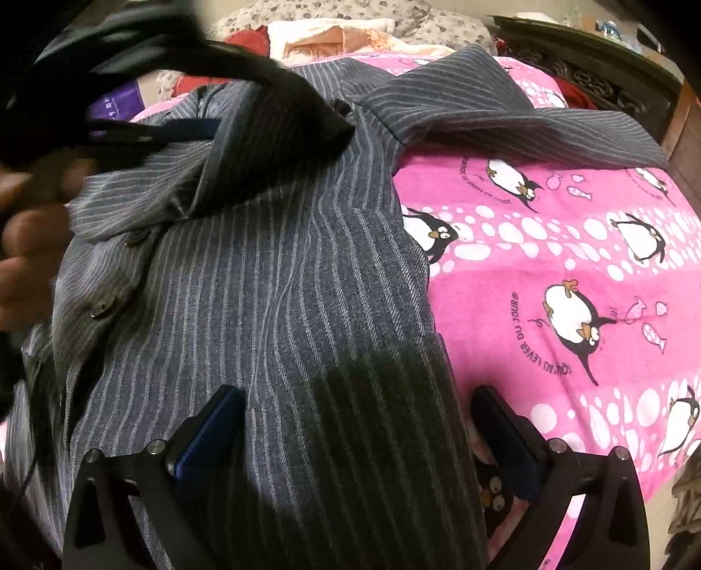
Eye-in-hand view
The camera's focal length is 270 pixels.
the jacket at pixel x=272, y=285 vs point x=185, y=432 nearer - Point x=185, y=432.
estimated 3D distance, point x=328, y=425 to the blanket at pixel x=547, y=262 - 145 mm.
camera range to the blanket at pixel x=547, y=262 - 126 mm.
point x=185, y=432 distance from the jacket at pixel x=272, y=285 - 79 mm.
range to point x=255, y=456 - 87 mm.
